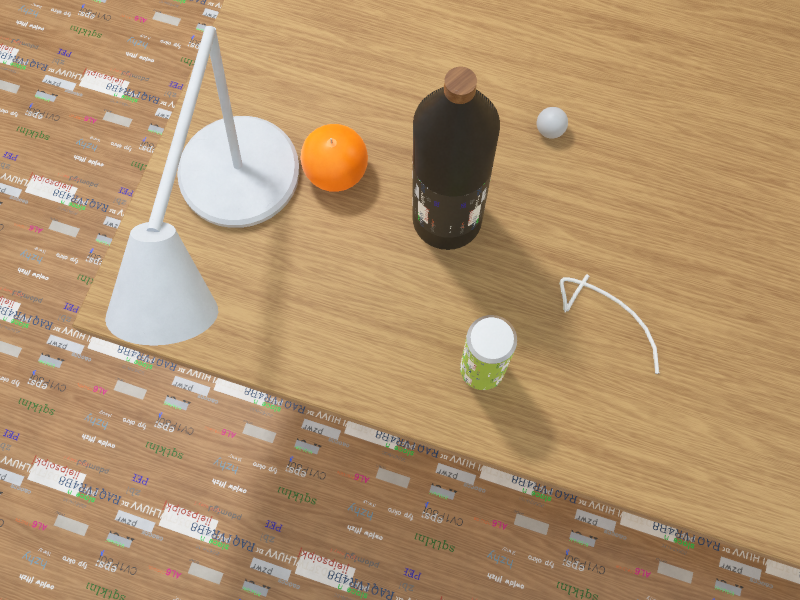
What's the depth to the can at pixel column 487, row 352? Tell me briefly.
About 91.0 cm from the camera.
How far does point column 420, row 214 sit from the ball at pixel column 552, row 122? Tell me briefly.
Approximately 22.0 cm.
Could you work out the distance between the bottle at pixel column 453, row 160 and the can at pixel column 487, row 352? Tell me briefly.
20.1 cm or so.
